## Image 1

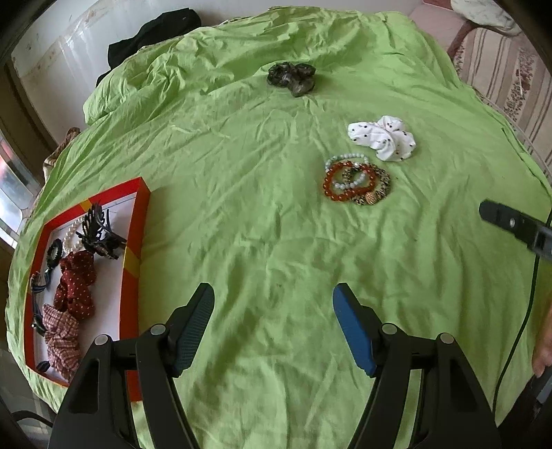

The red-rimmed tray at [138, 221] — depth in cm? About 21.0 centimetres.
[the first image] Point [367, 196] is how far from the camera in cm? About 20.9 centimetres.
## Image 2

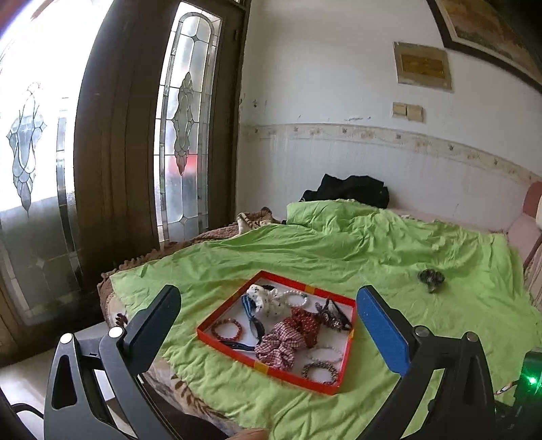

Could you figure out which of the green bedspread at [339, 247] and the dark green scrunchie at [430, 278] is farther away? The green bedspread.
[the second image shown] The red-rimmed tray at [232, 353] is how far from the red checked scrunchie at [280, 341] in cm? About 8.7 centimetres.
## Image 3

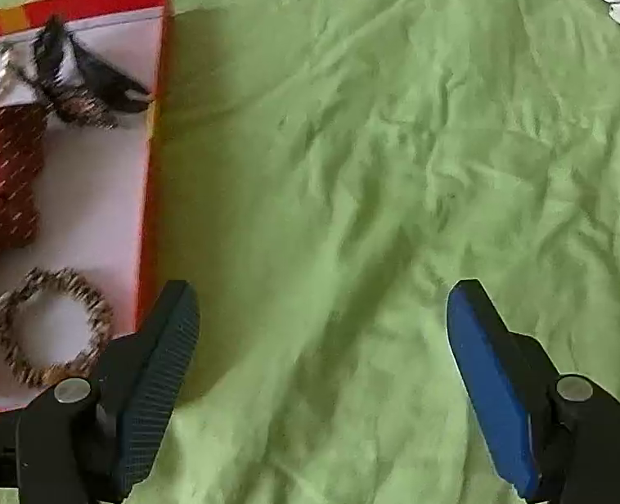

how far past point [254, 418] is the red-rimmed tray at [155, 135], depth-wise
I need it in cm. About 4.8 centimetres.
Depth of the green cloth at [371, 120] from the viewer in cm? About 25.7 centimetres.
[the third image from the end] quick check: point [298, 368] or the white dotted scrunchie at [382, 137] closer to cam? Point [298, 368].
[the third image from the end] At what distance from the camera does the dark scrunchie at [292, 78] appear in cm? About 32.0 centimetres.
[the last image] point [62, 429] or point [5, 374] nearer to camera Point [62, 429].
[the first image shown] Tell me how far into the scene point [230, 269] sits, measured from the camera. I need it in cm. About 18.4 centimetres.
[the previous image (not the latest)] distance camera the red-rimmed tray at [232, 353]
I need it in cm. About 30.0 centimetres.
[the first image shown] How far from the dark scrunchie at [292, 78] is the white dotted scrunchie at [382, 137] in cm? About 22.7 centimetres.
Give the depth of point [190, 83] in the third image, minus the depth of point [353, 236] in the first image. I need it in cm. 8.8 centimetres.
